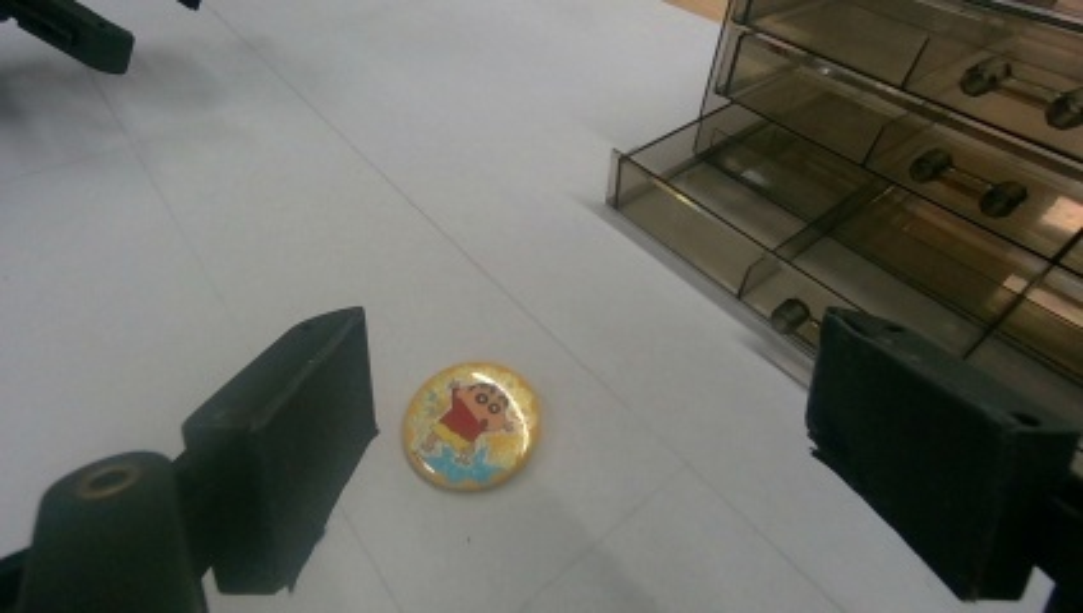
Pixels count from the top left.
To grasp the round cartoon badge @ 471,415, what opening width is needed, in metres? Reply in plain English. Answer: The round cartoon badge @ 471,415 is approximately 0.042 metres in width.
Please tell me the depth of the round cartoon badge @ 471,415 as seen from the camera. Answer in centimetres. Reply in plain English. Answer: The round cartoon badge @ 471,415 sits 17.6 centimetres from the camera.
